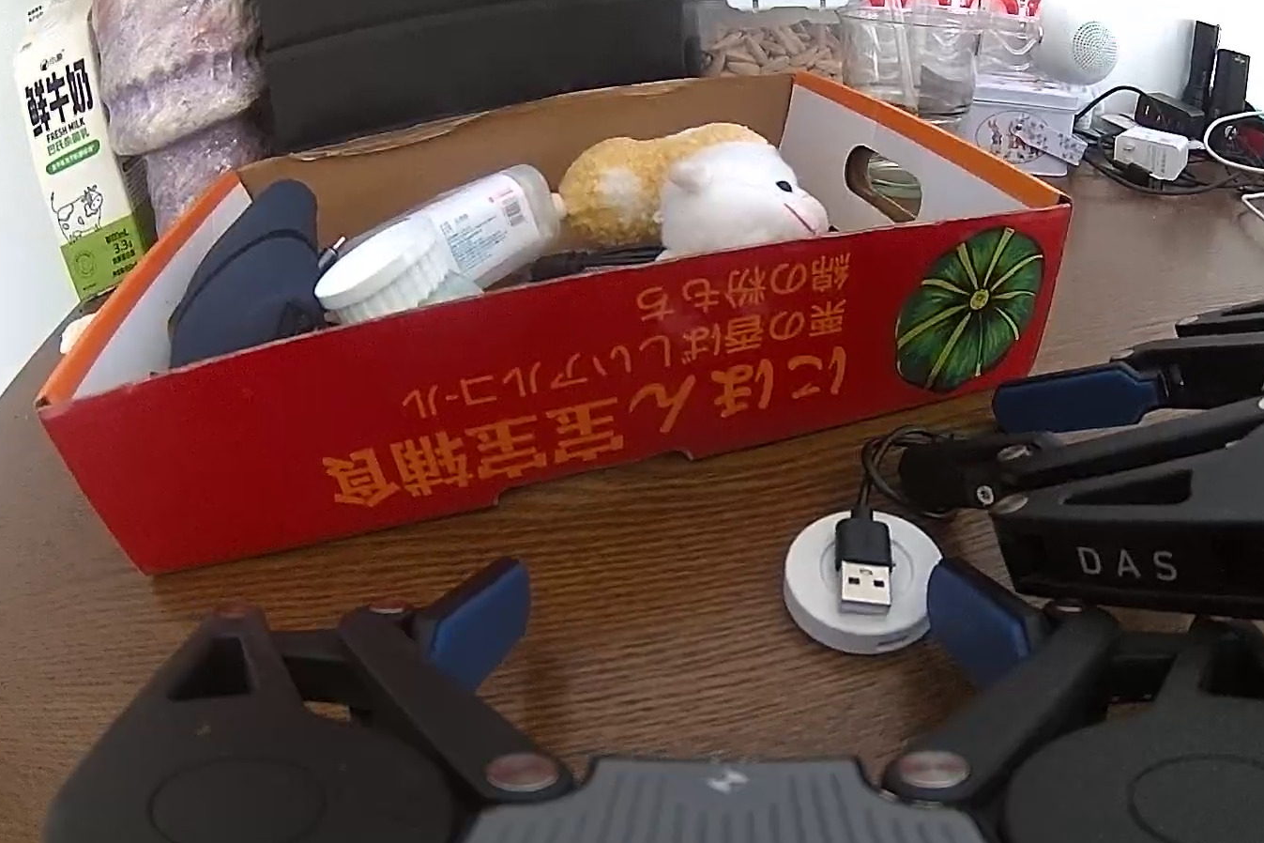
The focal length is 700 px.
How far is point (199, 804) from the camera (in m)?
0.043
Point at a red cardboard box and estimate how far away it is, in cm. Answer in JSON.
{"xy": [353, 429], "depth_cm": 16.4}
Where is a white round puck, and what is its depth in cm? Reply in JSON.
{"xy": [812, 586], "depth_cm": 16.5}
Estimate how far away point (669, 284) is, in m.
0.171
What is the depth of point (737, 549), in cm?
18.7
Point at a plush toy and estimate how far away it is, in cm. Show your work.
Position in the image: (728, 196)
Opposite edges: (660, 205), (799, 186)
Size in the image = sqrt((799 - 660)^2 + (205 - 186)^2) = 140 px
True size: about 5.3 cm
Distance = focal length * true size / size in the image = 700 * 5.3 / 140 = 26.5 cm
